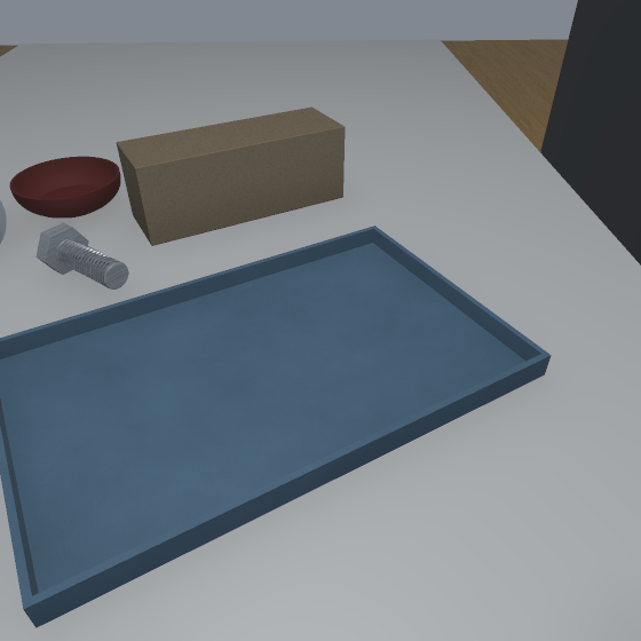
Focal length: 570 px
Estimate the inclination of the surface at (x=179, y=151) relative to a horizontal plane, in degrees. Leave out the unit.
0
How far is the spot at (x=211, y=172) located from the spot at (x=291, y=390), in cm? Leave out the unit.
20.4
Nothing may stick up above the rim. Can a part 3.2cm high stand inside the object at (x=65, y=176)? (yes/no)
No.
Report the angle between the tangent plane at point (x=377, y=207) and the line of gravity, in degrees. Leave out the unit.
90
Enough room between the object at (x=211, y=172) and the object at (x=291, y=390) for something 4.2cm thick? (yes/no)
Yes.
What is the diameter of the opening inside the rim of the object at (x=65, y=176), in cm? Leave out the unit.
8.4
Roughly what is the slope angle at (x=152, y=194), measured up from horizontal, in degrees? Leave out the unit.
90
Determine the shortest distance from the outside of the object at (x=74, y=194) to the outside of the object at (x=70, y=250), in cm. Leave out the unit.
4.6
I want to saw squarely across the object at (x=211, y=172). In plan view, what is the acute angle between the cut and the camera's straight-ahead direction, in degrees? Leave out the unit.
29
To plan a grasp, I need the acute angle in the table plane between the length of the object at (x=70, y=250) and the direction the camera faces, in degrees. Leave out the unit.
54
